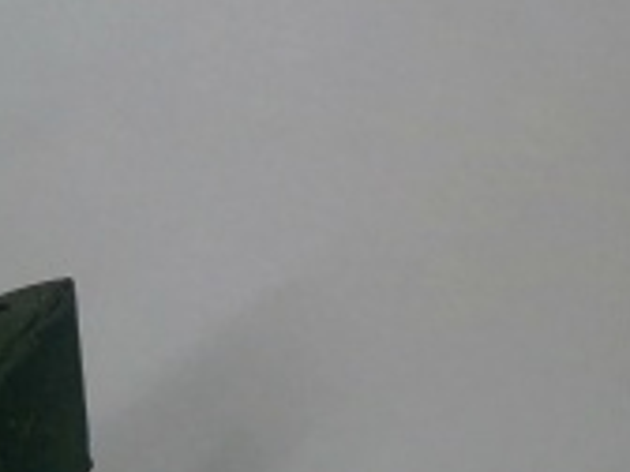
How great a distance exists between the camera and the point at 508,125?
0.852ft

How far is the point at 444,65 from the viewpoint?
267 millimetres

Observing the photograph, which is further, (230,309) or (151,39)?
(151,39)

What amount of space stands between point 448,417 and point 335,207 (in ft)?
0.202

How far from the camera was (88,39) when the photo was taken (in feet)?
0.719

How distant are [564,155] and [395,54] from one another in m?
0.062

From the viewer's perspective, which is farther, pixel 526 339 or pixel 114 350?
pixel 526 339

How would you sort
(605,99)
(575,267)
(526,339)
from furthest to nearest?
(605,99) → (575,267) → (526,339)

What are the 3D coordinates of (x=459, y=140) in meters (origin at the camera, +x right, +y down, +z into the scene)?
(0.043, -0.028, 0.247)

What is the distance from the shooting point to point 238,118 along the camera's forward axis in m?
0.220

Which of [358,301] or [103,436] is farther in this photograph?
[358,301]

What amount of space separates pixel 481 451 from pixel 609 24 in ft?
0.664

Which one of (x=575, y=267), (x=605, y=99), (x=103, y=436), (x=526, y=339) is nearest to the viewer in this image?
(x=103, y=436)

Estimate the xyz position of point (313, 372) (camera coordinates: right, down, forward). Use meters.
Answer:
(0.000, 0.031, 0.180)

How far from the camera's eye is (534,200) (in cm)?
24.2

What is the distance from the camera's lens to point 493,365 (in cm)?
19.9

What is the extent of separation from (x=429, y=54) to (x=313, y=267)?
0.103 metres

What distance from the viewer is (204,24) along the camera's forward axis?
0.784ft

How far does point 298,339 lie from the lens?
7.25 inches

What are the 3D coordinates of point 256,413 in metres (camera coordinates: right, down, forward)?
(-0.012, 0.038, 0.168)

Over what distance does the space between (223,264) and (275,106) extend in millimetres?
58

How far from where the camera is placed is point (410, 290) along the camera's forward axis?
205 millimetres

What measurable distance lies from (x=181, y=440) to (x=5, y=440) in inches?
3.41
